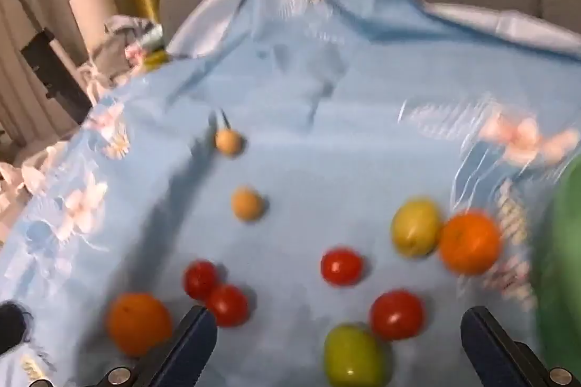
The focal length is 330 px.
Reading the photo left to right like a line of English text, do you come to the tomato seen at (395, 312) before or after the photo's centre?
After.
A card covers exactly one half of the image, left or right. Which half must it be if the tomato seen at (395, 312) is hidden?
Right.
